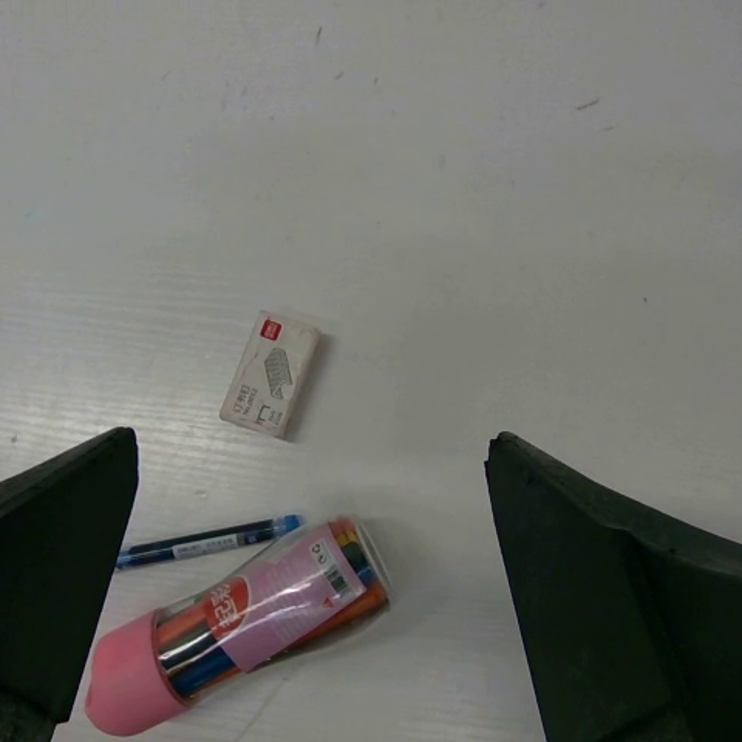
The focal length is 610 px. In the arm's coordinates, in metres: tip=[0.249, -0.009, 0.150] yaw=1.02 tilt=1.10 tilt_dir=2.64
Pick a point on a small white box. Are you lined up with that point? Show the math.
Small white box: pixel (266, 385)
Spot straight below the gripper: (348, 474)
Offset right in the image ≈ -0.036 m
Offset up in the image ≈ 0.039 m
Image right, in the arm's axes = (cos(yaw), sin(yaw)) = (cos(1.02), sin(1.02)) = (0.523, 0.852)
Image up, in the arm's axes = (-sin(yaw), cos(yaw)) = (-0.852, 0.523)
Move = offset right · image right + offset up · image up = -0.036 · (0.523, 0.852) + 0.039 · (-0.852, 0.523) = (-0.052, -0.010) m
New position = tip + move = (0.249, -0.009) + (-0.052, -0.010) = (0.197, -0.019) m
Distance to move = √((-0.052)² + (-0.010)²) = 0.053 m
Lined up (within 0.02 m)? 0.053 ≥ 0.02, so no
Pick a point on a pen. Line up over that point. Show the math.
Pen: pixel (221, 540)
Spot straight below the gripper: (348, 474)
Offset right in the image ≈ -0.055 m
Offset up in the image ≈ -0.030 m
Image right, in the arm's axes = (cos(yaw), sin(yaw)) = (cos(1.02), sin(1.02)) = (0.523, 0.852)
Image up, in the arm's axes = (-sin(yaw), cos(yaw)) = (-0.852, 0.523)
Move = offset right · image right + offset up · image up = -0.055 · (0.523, 0.852) + (-0.030) · (-0.852, 0.523) = (-0.003, -0.063) m
New position = tip + move = (0.249, -0.009) + (-0.003, -0.063) = (0.246, -0.072) m
Distance to move = √((-0.003)² + (-0.063)²) = 0.063 m
Already lined up (within 0.02 m)? 0.063 ≥ 0.02, so no
